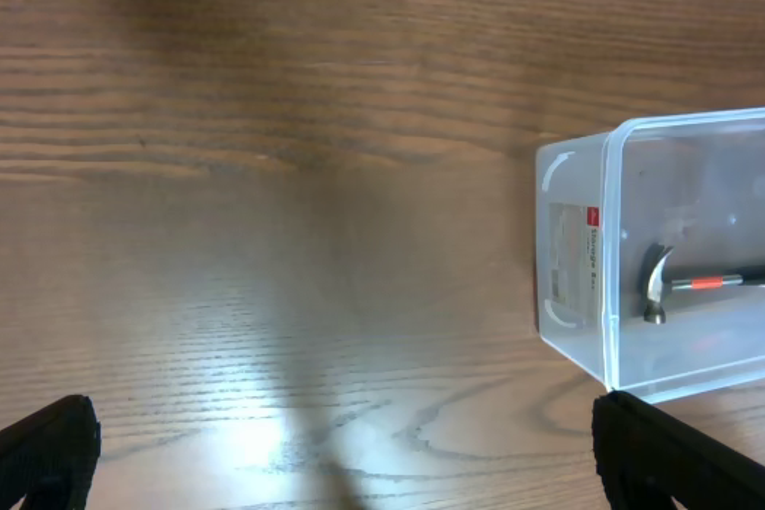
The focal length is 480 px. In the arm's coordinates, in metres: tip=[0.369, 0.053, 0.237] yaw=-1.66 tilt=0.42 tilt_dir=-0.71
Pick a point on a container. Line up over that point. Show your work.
Container: pixel (703, 182)
Spot straight below the gripper: (275, 255)
Gap right in the picture ~ 0.374 m
Gap up in the picture ~ 0.055 m
Picture right, in the arm's axes = (cos(yaw), sin(yaw)) = (cos(-1.66), sin(-1.66)) = (-0.089, -0.996)
Picture up, in the arm's axes = (-sin(yaw), cos(yaw)) = (0.996, -0.089)
Move = gap right * picture right + gap up * picture up = 0.374 * (-0.089, -0.996) + 0.055 * (0.996, -0.089) = (0.021, -0.377) m
New position = tip + move = (0.369, 0.053) + (0.021, -0.377) = (0.390, -0.324) m
Distance to move = sqrt(0.021**2 + (-0.377)**2) = 0.378 m
Lined up before the move (within 0.02 m)? 0.378 >= 0.02, so no
